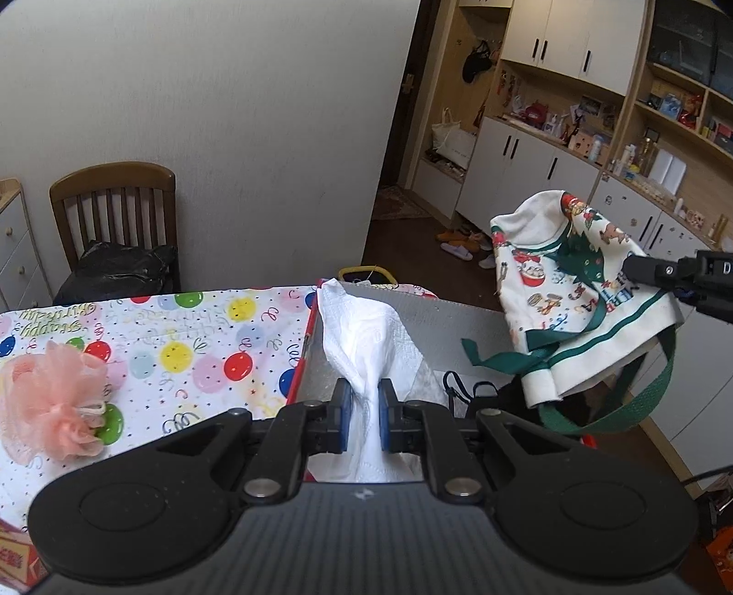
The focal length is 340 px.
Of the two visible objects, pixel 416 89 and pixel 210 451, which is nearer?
pixel 210 451

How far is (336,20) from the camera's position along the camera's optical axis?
765 mm

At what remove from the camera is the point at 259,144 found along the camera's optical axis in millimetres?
951

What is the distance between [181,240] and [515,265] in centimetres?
108.1

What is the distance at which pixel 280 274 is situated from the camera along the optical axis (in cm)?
130.5

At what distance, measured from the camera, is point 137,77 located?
0.636 metres

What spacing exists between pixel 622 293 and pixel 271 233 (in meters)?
1.137

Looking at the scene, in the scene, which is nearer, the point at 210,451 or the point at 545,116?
the point at 210,451

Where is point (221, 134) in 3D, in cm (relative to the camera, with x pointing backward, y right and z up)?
(-87.2, -42.5, 51.0)

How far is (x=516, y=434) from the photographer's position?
7.8 centimetres

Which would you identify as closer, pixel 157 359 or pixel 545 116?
pixel 157 359

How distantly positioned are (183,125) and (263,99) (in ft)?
0.815

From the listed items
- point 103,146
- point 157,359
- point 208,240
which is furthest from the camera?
point 208,240

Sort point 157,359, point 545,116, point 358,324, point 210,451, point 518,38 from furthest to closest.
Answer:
point 545,116 > point 518,38 > point 157,359 > point 358,324 > point 210,451

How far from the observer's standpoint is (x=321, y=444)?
0.299ft

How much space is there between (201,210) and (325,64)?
1.990ft

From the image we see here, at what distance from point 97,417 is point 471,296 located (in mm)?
1932

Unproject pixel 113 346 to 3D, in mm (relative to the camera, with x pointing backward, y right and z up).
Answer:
(-347, -316, -53)

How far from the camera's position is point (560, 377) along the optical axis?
196mm

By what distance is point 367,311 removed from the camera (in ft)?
0.564

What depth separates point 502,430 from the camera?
7.6 centimetres

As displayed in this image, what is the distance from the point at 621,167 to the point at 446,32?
178.9cm

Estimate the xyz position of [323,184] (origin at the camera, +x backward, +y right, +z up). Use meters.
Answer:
(-1.137, -0.138, 0.417)
